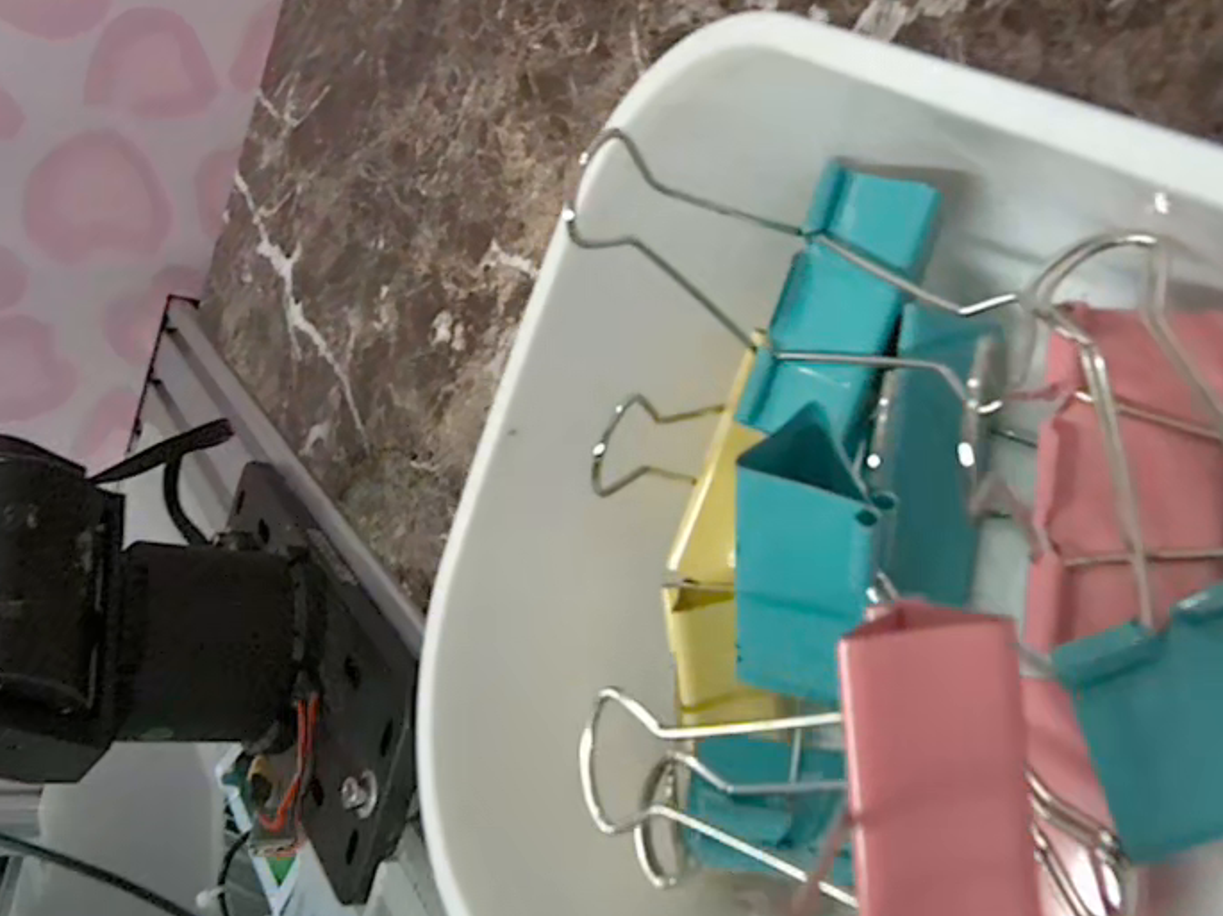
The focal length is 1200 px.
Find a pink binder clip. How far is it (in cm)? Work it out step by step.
Location: (954, 890)
Edges: (855, 888), (1042, 872)
Size in pixels = sqrt((1042 - 855)^2 + (888 - 872)^2) = 188 px
Actual size: about 2.1 cm
Distance from the camera = focal length * actual size / size in pixels = 1200 * 2.1 / 188 = 13.4 cm
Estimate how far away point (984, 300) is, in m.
0.224
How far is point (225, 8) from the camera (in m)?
0.669
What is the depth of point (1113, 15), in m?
0.225
